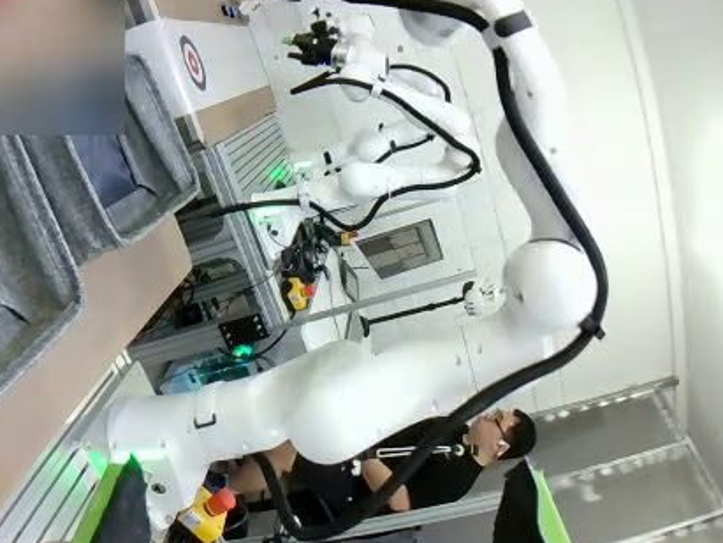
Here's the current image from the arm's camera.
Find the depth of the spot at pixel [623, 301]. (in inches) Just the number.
142.9
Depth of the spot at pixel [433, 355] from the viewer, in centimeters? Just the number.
78.9
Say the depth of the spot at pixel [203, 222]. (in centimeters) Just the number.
199.0
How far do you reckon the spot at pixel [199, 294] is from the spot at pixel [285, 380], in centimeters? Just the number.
169.5
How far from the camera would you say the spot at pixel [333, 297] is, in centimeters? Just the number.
270.1
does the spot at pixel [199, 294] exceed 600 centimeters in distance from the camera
Nope.
